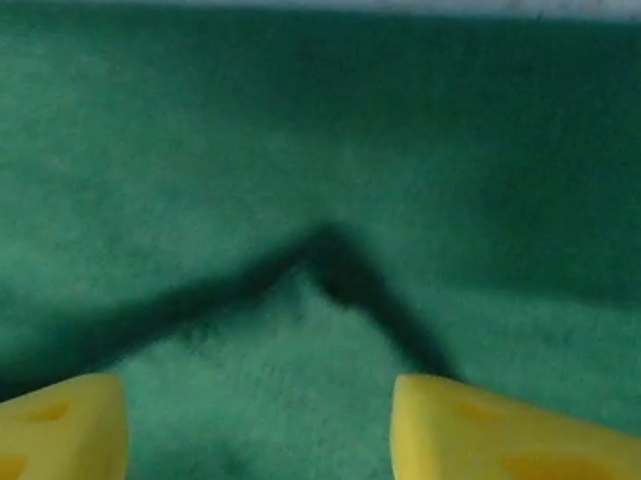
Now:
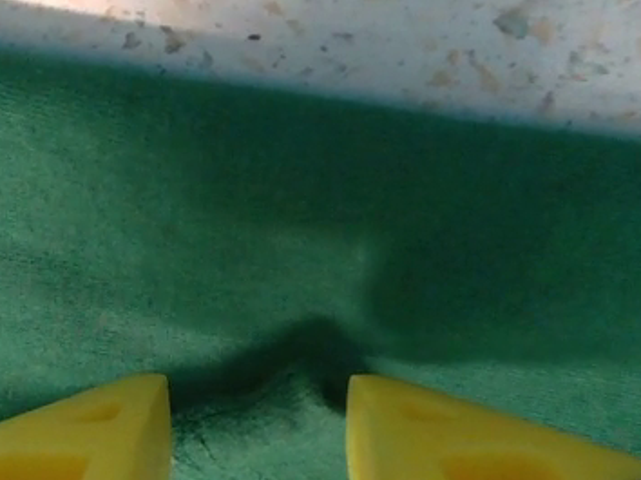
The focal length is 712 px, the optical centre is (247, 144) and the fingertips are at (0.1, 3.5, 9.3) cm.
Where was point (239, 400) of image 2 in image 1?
[251, 300]
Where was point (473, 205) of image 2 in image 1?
[449, 98]
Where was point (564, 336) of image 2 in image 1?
[557, 224]
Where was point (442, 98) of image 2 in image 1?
[417, 2]
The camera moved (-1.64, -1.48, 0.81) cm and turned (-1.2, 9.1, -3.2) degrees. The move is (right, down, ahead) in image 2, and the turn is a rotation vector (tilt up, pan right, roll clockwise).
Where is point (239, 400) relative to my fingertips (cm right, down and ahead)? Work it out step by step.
In image 1: (251, 300)
Lens distortion: small
With the camera's turn undone = (251, 300) rotated by (1.2, -9.1, 3.2) degrees = (129, 283)
Parallax in y = 283 − 400 = -117 px
Pixels from centre = 283 − 144 = 139 px
Depth = (focal length × move down − pixels from centre × move ahead) ÷ parallax = (712 × (-1.48) − 139 × 0.81) ÷ (-117) = (-1053.76 − 112.59) ÷ (-117) = -1166.35 ÷ (-117) = 10.0 cm
Right of the camera = (x − centre x) × depth ÷ focal length = (239 − 247) × 10.0 ÷ 712 = -0.1 cm
Down from the camera = (y − centre y) × depth ÷ focal length = (400 − 144) × 10.0 ÷ 712 = 3.6 cm
From the fingertips = (right, down, depth) − fingertips = (-0.1, 3.6, 10.0) − (0.1, 3.5, 9.3) = (-0.2, 0.1, 0.7) cm
Between the fingers? yes
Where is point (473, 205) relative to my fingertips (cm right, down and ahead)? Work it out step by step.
In image 1: (449, 98)
Lens distortion: small
With the camera's turn undone = (449, 98) rotated by (1.2, -9.1, 3.2) degrees = (334, 93)
Parallax in x = 334 − 473 = -139 px
Pixels from centre = 334 − 247 = 87 px
Depth = (focal length × move right − pixels from centre × move ahead) ÷ parallax = (712 × (-1.64) − 87 × 0.81) ÷ (-139) = (-1167.68 − 70.47) ÷ (-139) = -1238.15 ÷ (-139) = 8.9 cm
Right of the camera = (x − centre x) × depth ÷ focal length = (473 − 247) × 8.9 ÷ 712 = 2.8 cm
Down from the camera = (y − centre y) × depth ÷ focal length = (205 − 144) × 8.9 ÷ 712 = 0.8 cm
From the fingertips = (right, down, depth) − fingertips = (2.8, 0.8, 8.9) − (0.1, 3.5, 9.3) = (2.7, -2.7, -0.4) cm
Between the fingers? no
